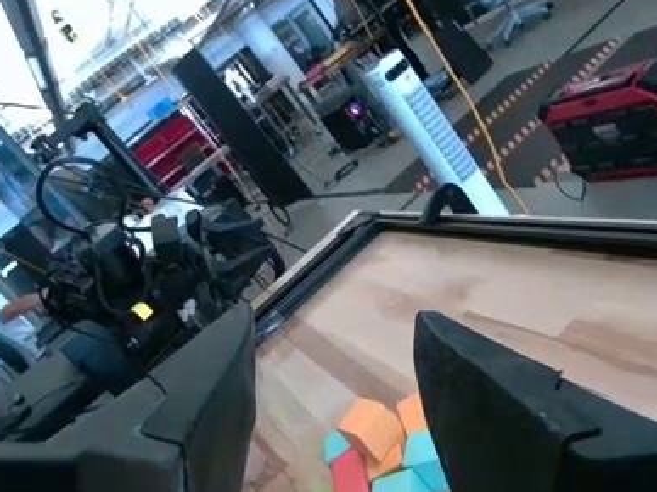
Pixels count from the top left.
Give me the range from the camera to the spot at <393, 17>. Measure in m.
Around 4.55 meters.

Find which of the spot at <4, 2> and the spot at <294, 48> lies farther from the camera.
That would be the spot at <294, 48>.

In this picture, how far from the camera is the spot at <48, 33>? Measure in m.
Around 4.19 meters.

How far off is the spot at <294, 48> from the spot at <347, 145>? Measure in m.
Around 0.98 meters.

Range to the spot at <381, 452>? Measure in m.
Approximately 0.40 meters.

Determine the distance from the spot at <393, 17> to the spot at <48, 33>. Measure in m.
About 2.79 meters, straight-line.

